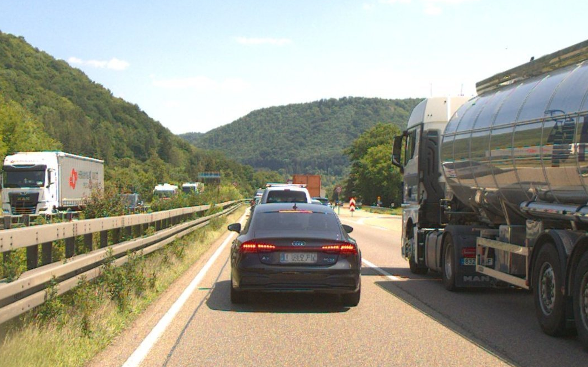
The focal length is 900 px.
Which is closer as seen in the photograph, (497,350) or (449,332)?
(497,350)

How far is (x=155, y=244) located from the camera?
18368 mm

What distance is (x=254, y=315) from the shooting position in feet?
38.6

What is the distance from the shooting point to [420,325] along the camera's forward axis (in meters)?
11.1

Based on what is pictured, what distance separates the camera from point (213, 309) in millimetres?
12197

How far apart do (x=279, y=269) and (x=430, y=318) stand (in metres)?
2.05

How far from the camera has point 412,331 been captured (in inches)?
411

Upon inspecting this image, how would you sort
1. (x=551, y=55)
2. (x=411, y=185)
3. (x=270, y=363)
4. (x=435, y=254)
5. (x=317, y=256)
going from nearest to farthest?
(x=270, y=363)
(x=317, y=256)
(x=551, y=55)
(x=435, y=254)
(x=411, y=185)

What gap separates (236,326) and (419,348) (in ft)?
8.06

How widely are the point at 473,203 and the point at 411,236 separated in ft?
9.98

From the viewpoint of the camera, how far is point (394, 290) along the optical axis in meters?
15.2

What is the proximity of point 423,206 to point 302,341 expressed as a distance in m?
8.83

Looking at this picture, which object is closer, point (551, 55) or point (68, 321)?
point (68, 321)

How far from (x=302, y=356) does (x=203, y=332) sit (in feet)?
6.23

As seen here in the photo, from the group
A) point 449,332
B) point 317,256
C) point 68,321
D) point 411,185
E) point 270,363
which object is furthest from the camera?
point 411,185

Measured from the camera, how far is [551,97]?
11.3 m

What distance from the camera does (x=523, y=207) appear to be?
521 inches

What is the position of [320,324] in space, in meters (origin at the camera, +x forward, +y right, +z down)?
(11.00, 0.32, 1.65)

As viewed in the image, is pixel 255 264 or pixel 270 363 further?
pixel 255 264

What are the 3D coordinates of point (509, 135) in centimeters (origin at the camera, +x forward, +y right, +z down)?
(1296, 309, -66)

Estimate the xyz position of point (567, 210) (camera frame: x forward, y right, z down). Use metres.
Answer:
(10.32, 3.13, 0.30)

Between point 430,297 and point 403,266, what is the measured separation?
20.5 feet

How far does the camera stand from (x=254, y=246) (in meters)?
11.9
